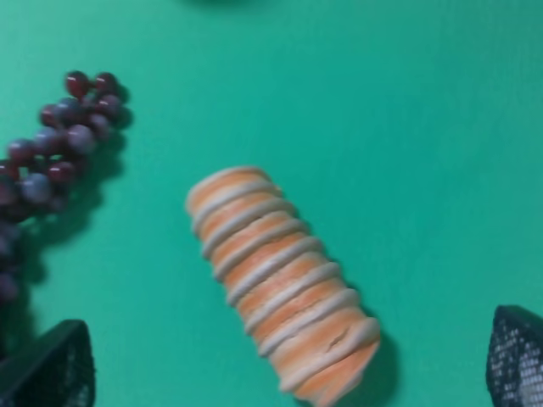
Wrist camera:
- The spot at pixel (516, 32) is how far from the camera?
[A] 354 millimeters
[B] 496 millimeters
[C] 252 millimeters
- [A] 354 millimeters
- Can you tell me which is farther away, the spot at pixel (492, 389) or the loaf at (280, 281)?
[A] the loaf at (280, 281)
[B] the spot at pixel (492, 389)
- [A] the loaf at (280, 281)
- The loaf at (280, 281) is how far from the spot at pixel (32, 99)?
[A] 269 millimeters
[B] 27 millimeters
[C] 57 millimeters
[D] 124 millimeters
- [A] 269 millimeters
- How far does the spot at pixel (264, 30) lie from the point of view of this shot?
[A] 1704 millimeters
[B] 819 millimeters
[C] 393 millimeters
[D] 3546 millimeters
- [C] 393 millimeters
- Distance of the spot at pixel (417, 370) from the lens?
[A] 282 millimeters
[B] 486 millimeters
- [A] 282 millimeters
- Estimate how far from the lens the spot at pixel (121, 170) is.
[A] 798 millimeters
[B] 172 millimeters
[C] 80 millimeters
[D] 370 millimeters
- [D] 370 millimeters
- is the spot at pixel (32, 99) behind the spot at pixel (168, 264) depth-wise
[A] No
[B] Yes
- [B] Yes
- Can you measure the spot at pixel (492, 389) to the spot at pixel (168, 264)?
[A] 419 millimeters
[B] 245 millimeters
- [B] 245 millimeters
